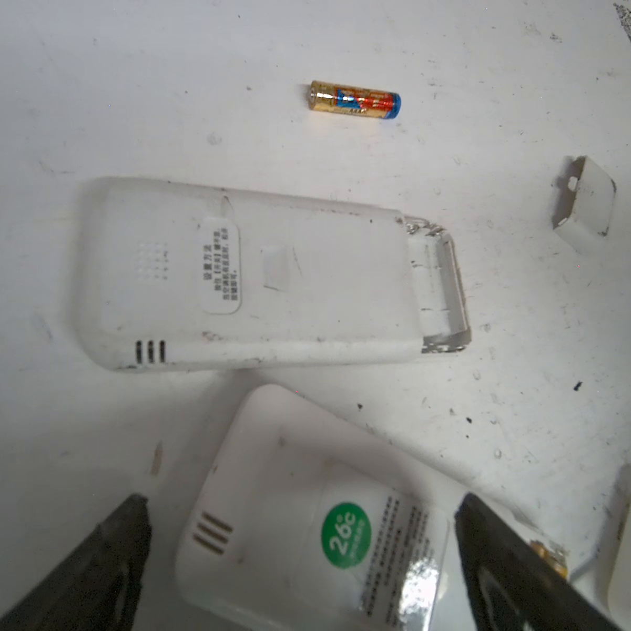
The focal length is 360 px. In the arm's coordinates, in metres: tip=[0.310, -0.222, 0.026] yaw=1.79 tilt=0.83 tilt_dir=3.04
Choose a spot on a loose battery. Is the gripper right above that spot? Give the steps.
Loose battery: at (356, 101)
Going straight down, the gripper lands at: (296, 511)
Error right in the image ~ 0.029 m
Error up in the image ~ 0.145 m
Image right, in the arm's axes = (cos(yaw), sin(yaw)) = (cos(1.79), sin(1.79)) = (-0.217, 0.976)
Image up, in the arm's axes = (-sin(yaw), cos(yaw)) = (-0.976, -0.217)
Move = error right * image right + error up * image up = 0.029 * (-0.217, 0.976) + 0.145 * (-0.976, -0.217) = (-0.148, -0.003) m
Target = tip + move = (0.310, -0.222) + (-0.148, -0.003) = (0.162, -0.225) m
Distance to move = sqrt((-0.148)**2 + (-0.003)**2) = 0.148 m
Lined up (within 0.02 m)? 0.148 >= 0.02, so no
